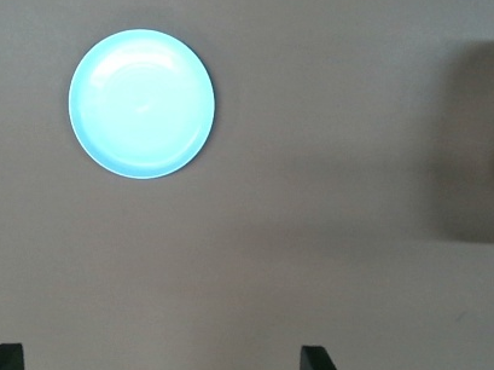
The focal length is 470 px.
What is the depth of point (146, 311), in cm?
66.8
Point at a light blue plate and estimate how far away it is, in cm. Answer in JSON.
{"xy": [140, 92], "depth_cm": 59.7}
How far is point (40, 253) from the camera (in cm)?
65.9
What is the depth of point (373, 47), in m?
0.574
